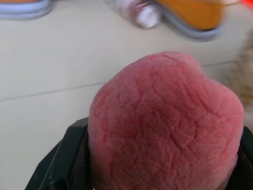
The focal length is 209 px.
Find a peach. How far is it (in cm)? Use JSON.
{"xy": [165, 143], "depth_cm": 6.2}
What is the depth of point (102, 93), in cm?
7.5
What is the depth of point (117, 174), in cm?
6.6
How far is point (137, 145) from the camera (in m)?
0.06
